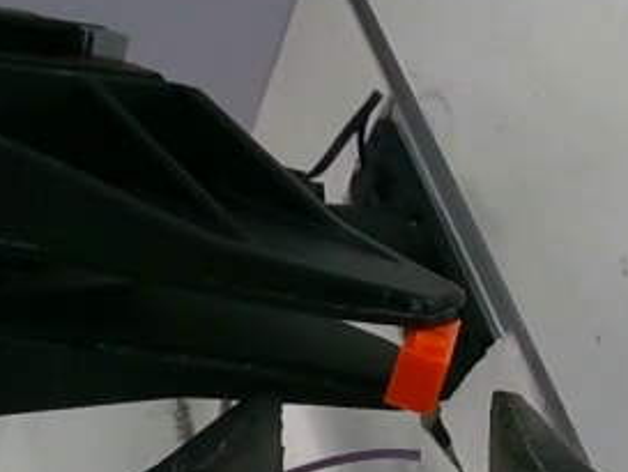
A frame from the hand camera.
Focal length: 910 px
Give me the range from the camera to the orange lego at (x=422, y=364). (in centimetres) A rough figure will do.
About 14 centimetres.
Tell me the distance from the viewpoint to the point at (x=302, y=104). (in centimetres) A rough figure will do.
Close to 78 centimetres.
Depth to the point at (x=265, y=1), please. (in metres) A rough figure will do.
The point at (x=265, y=1) sits about 0.79 metres away.
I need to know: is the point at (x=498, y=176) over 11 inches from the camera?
Yes
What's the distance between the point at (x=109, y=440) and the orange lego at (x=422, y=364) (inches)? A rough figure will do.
101 inches or so.
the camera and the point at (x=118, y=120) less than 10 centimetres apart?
No
